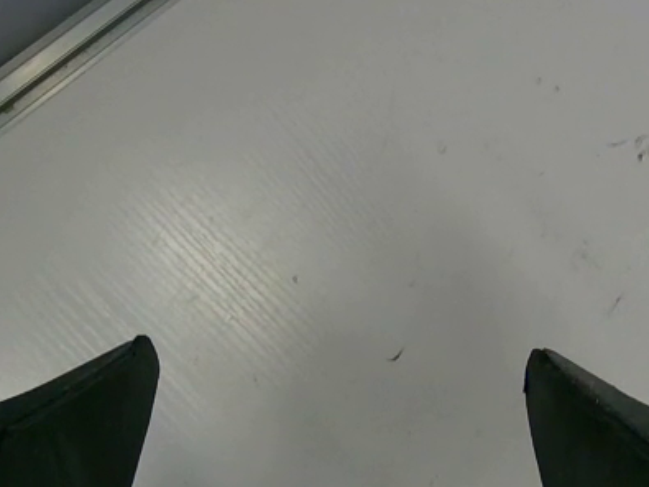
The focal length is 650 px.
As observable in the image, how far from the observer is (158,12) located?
0.359 m

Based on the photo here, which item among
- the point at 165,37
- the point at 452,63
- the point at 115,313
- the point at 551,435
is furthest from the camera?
the point at 452,63

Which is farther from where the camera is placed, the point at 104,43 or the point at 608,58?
the point at 608,58

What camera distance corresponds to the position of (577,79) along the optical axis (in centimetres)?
39.9

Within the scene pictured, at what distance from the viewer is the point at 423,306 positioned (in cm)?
35.6

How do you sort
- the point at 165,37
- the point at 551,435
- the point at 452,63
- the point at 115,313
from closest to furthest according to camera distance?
1. the point at 551,435
2. the point at 115,313
3. the point at 165,37
4. the point at 452,63

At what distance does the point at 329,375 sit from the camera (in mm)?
340

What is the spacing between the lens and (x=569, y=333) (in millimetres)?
370

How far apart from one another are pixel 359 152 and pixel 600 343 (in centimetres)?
18.3

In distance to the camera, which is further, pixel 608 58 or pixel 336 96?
pixel 608 58

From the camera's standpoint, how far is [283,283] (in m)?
0.344

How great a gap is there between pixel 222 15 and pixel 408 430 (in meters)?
0.248

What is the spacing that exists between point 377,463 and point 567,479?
235 millimetres

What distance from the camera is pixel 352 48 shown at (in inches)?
14.71

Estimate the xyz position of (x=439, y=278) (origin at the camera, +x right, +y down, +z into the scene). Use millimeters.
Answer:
(65, 20, 361)

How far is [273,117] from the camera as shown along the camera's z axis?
0.358 m

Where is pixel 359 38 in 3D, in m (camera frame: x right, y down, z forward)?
(0.020, -0.117, 0.375)

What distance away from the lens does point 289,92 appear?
0.362m

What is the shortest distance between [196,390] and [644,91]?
33.2 cm

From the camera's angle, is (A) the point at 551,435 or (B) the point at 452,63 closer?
(A) the point at 551,435

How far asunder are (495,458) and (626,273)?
141 millimetres

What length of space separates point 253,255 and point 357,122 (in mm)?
96

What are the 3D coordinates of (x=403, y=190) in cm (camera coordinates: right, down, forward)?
(4.5, -3.0, 36.5)
